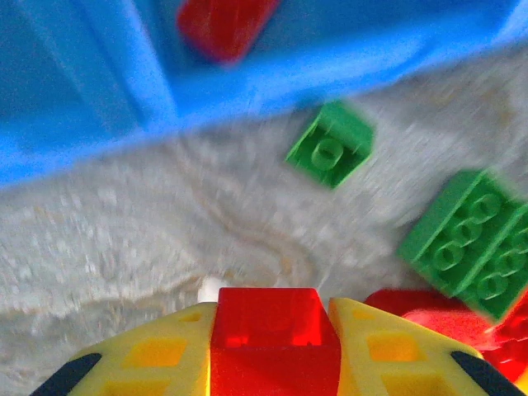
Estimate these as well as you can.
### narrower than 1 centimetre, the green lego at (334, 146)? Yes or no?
no

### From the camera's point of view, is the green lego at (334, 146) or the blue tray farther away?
the green lego

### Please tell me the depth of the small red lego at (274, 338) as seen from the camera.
7.5 centimetres

